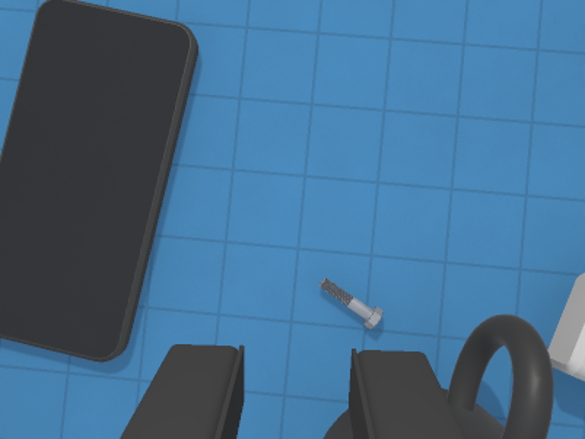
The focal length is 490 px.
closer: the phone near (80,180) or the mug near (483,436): The mug
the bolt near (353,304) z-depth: 19.1 centimetres
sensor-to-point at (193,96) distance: 20.6 centimetres
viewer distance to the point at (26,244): 19.6 centimetres
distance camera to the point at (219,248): 20.1 centimetres
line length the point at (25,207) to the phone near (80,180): 2.5 centimetres
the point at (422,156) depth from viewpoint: 20.0 centimetres
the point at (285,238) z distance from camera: 20.0 centimetres
